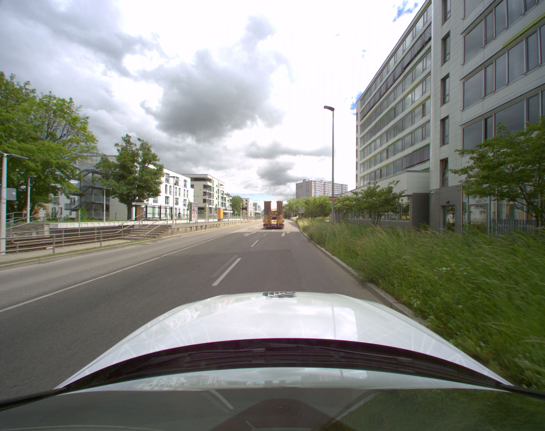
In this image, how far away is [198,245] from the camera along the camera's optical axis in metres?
11.3

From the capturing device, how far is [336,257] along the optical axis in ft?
22.8

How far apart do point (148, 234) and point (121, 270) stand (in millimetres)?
9837

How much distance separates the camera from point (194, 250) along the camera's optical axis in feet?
31.5

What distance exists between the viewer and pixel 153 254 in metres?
8.46

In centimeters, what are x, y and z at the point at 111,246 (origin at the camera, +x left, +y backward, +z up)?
(818, -1015, -158)

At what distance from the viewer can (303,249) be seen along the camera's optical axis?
9607mm

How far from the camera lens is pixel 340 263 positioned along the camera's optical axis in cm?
611

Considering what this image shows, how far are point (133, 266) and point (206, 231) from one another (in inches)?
628

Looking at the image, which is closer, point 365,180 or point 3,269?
point 3,269

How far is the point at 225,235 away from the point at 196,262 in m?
10.7

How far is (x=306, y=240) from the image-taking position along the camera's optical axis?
13.2 meters

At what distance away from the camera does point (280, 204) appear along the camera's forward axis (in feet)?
79.9

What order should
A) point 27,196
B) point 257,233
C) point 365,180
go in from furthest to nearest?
point 365,180 → point 27,196 → point 257,233

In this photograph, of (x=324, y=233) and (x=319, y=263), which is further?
(x=324, y=233)

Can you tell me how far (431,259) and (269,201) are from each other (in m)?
21.3

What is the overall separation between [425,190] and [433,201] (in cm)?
288

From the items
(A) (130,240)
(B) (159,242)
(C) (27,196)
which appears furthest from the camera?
(C) (27,196)

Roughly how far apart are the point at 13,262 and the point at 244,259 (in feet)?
24.1

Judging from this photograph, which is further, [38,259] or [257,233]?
[257,233]

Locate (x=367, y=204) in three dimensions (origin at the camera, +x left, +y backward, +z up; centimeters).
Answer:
(-594, -1325, 63)

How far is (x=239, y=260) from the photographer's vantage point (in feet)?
23.5

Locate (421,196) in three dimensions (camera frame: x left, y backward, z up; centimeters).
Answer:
(-1433, -2010, 170)
